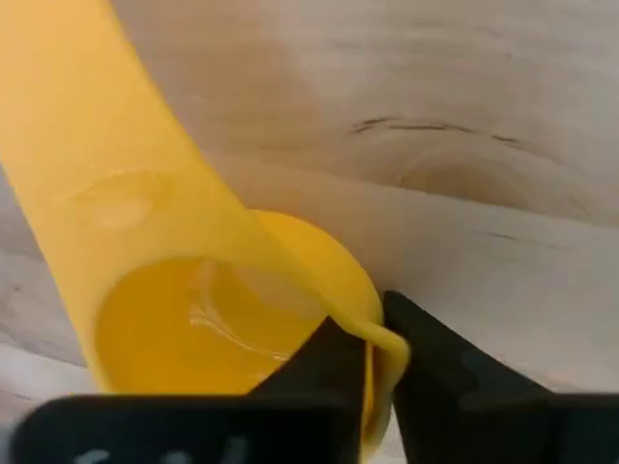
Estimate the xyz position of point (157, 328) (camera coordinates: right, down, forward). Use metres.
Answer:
(-0.037, 0.023, 0.103)

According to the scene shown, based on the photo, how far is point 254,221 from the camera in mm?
82

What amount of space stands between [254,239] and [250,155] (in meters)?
0.018

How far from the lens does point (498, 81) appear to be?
0.068 metres

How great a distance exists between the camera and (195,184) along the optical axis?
8.1cm

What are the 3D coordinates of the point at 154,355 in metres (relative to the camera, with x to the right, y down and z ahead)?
(-0.037, 0.030, 0.102)

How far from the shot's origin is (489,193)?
7.5 cm

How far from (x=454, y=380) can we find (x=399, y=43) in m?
0.056

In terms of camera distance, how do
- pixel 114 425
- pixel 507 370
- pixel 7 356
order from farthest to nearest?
pixel 7 356, pixel 507 370, pixel 114 425

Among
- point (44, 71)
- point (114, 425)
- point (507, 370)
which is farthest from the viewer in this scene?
point (44, 71)

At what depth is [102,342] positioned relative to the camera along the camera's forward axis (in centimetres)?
9.5

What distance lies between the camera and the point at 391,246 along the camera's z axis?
0.085 meters

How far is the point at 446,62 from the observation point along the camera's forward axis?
0.226 feet

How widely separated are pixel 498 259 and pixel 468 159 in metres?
0.022

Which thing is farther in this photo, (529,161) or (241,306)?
(241,306)

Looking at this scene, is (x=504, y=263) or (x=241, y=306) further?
(x=241, y=306)

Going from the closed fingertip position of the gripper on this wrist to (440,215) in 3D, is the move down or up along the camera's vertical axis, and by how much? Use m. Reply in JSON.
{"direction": "up", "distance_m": 0.022}

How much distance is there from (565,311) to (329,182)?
55 millimetres

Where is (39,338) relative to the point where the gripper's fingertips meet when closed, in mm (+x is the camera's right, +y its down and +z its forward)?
(-100, 13, 23)

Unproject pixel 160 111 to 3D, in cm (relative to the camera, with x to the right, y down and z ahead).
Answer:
(-2.8, -2.3, 8.0)

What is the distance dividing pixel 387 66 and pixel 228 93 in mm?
31

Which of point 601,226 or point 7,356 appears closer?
point 601,226

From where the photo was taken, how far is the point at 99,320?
0.094 metres

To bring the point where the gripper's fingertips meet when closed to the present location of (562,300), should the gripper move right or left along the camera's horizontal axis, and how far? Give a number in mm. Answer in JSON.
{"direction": "right", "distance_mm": 33}

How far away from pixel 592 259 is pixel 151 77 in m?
0.093

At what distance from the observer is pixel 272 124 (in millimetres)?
82

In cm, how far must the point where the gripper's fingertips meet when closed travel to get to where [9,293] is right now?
10.7
